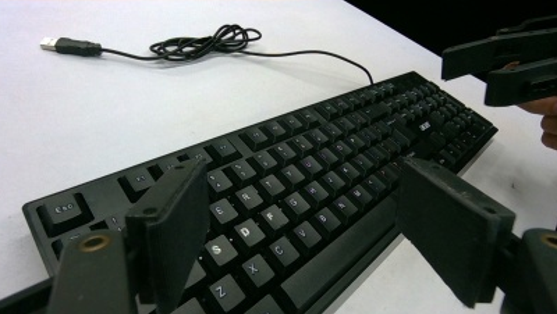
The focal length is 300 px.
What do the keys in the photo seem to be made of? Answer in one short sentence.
They seem to be made of black plastic.
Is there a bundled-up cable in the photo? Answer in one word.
Yes
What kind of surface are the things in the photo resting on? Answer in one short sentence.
They are resting on a plain, whitish, flat surface.
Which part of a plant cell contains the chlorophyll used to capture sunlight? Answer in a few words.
The chloroplasts
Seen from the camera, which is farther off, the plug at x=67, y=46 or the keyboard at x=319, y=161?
plug
